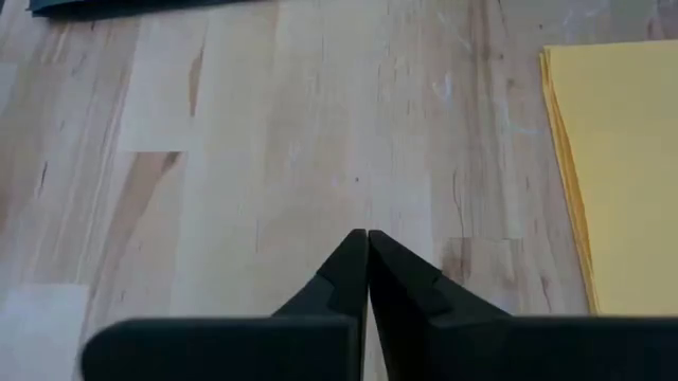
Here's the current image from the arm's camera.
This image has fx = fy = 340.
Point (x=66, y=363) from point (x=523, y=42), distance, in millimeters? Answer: It's about 294 mm.
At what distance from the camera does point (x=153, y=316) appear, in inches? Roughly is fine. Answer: Around 7 in.
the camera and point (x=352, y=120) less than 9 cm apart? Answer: Nope.
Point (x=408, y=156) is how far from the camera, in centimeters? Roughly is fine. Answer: It's 18 cm away.
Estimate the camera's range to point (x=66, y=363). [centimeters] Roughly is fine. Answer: Approximately 17 cm.
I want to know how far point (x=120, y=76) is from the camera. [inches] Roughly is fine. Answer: I'd estimate 8 in.
